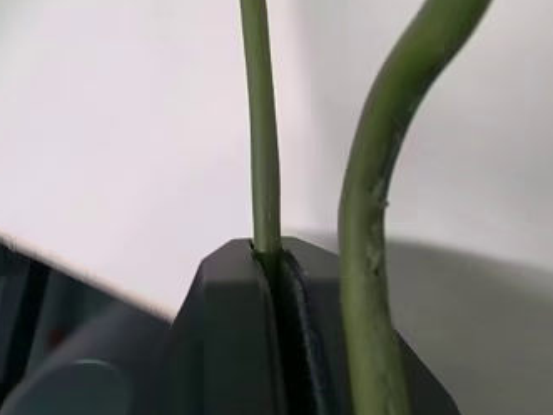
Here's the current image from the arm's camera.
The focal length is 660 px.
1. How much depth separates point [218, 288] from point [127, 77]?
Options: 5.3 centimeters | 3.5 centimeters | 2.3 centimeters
5.3 centimeters
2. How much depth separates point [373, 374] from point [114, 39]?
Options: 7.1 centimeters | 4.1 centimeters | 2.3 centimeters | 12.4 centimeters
7.1 centimeters
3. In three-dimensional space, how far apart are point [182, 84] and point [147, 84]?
0.9 centimeters.
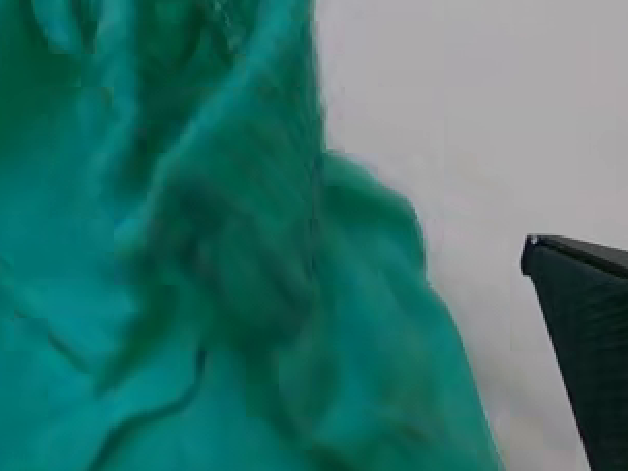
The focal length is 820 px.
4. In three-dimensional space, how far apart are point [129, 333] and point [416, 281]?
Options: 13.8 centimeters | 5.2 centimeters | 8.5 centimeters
5.2 centimeters
